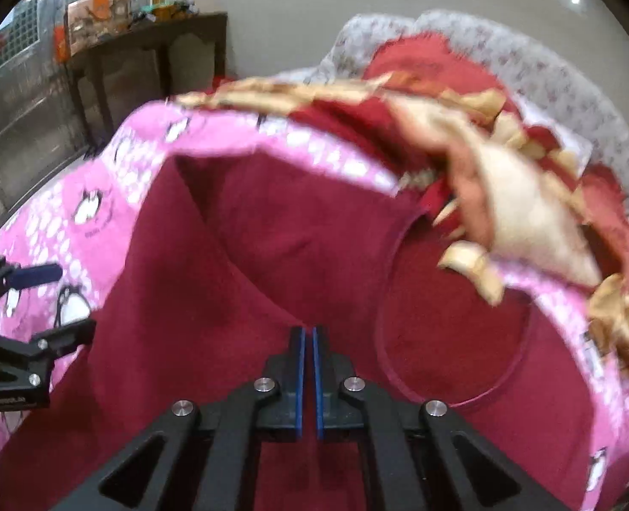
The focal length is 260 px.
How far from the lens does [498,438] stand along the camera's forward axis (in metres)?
0.09

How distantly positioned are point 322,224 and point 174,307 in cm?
9.4

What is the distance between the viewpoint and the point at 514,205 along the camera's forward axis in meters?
0.14

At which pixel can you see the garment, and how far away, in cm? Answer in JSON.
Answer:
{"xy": [207, 312], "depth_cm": 12.3}

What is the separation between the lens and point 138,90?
150.6 centimetres

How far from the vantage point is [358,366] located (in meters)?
0.12

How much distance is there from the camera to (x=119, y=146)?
0.28 m

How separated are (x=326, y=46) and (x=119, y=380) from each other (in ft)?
4.35

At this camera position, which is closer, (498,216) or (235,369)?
(235,369)

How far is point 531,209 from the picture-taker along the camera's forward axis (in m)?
0.14

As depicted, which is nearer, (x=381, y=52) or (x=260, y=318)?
(x=260, y=318)

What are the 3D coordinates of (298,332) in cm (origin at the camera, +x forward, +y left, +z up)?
(10.9, 0.7, -3.3)

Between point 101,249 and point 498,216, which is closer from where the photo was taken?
point 498,216

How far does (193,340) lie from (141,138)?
295mm

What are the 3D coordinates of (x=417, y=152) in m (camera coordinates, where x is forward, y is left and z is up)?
(0.192, -0.084, 0.085)

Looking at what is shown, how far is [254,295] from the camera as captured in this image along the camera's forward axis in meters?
0.13

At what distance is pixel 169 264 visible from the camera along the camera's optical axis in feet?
0.40

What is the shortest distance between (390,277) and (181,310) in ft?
0.37
